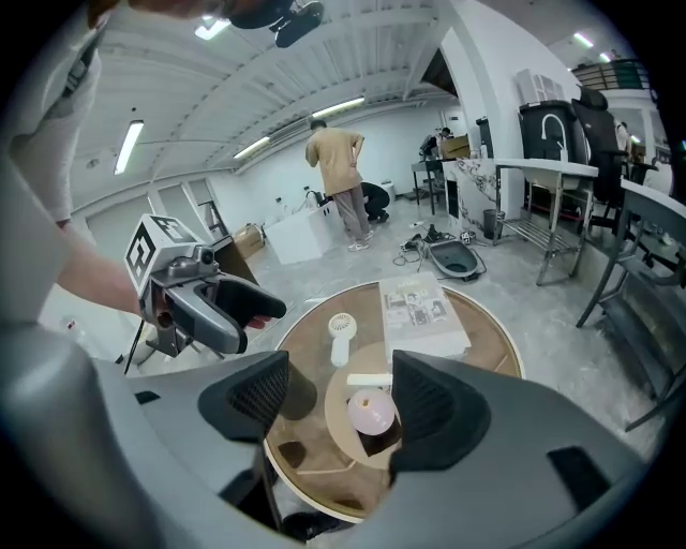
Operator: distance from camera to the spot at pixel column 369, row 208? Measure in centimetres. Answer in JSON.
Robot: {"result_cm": 267.6}
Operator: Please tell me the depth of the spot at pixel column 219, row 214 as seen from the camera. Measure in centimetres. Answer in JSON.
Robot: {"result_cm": 419.7}
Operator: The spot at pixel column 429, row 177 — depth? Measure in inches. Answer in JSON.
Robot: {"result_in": 84.5}
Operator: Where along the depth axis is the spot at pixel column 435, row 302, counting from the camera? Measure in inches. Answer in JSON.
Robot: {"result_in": 14.2}
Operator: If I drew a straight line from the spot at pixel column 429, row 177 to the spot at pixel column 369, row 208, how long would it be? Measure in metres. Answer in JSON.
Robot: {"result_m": 1.116}
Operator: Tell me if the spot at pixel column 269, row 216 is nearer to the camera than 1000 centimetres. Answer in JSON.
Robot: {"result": true}
